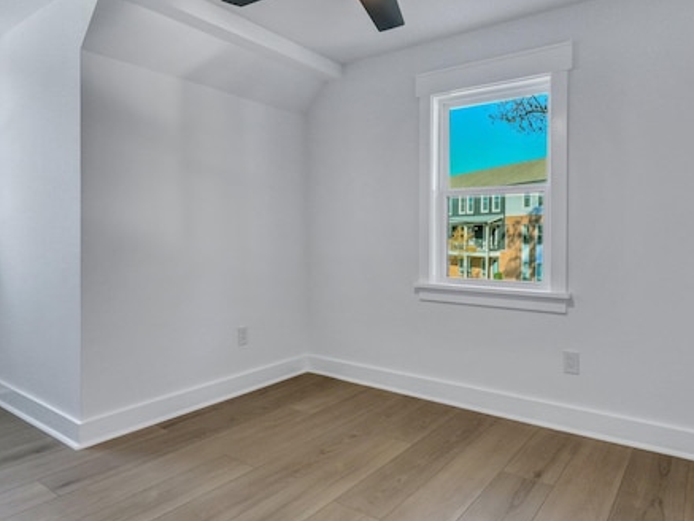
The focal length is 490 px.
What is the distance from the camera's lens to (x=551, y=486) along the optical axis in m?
2.24

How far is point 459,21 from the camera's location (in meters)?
2.89

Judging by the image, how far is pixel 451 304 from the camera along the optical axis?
324cm

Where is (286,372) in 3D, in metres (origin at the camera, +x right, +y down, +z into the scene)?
(-0.46, 0.86, 3.87)

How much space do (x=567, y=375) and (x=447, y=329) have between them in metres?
0.79

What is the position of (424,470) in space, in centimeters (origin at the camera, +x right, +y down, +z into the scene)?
(38, 101, 240)

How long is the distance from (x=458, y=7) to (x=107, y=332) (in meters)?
2.70

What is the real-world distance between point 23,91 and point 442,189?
2.74m

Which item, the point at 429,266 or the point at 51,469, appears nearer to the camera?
the point at 51,469

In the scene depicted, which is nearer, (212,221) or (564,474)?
(564,474)

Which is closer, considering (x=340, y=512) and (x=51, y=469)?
(x=340, y=512)

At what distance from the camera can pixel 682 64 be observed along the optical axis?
236 cm

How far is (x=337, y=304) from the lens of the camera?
385 centimetres

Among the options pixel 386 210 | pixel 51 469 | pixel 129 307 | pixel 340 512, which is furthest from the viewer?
pixel 386 210

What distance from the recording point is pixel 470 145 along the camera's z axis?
3.21 metres

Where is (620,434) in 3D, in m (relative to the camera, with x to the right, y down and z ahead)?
(1.48, 0.94, 2.64)

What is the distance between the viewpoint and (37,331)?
3009 millimetres

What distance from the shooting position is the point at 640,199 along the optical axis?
8.27ft

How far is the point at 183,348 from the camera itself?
3180mm

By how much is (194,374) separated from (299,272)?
44.5 inches

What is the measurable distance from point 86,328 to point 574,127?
9.56ft

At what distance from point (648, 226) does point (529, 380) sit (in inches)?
43.8

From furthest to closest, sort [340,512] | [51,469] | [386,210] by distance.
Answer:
[386,210]
[51,469]
[340,512]
